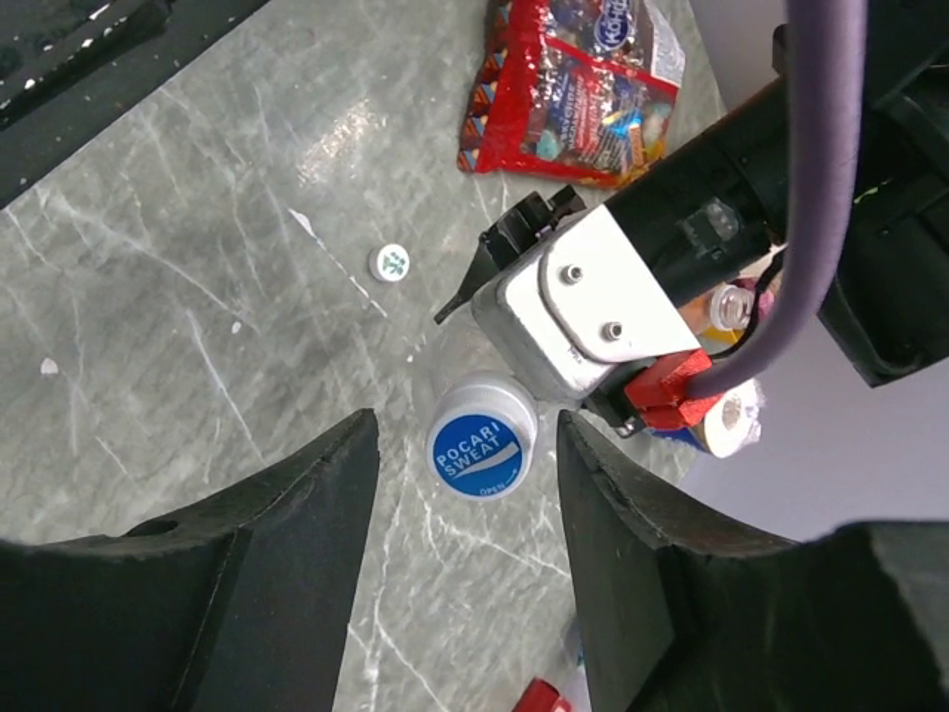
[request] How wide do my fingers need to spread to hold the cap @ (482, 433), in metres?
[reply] 0.029 m
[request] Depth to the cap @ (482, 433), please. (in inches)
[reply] 6.3 in
